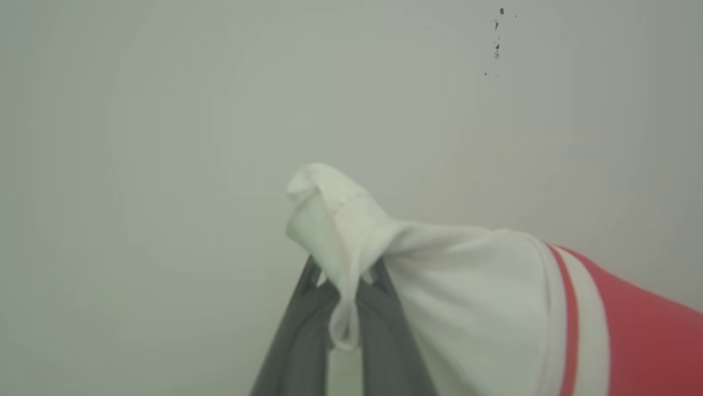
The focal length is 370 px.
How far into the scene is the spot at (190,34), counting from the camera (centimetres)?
Approx. 27.8cm
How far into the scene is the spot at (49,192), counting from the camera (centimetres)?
Approx. 26.6cm
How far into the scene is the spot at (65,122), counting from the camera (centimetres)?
Approx. 26.3cm
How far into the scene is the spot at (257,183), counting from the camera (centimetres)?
Approx. 27.3cm
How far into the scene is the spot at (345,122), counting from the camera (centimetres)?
Approx. 27.4cm
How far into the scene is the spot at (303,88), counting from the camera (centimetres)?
Approx. 27.1cm
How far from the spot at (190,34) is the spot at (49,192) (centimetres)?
Approx. 15.6cm
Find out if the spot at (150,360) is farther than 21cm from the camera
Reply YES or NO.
YES
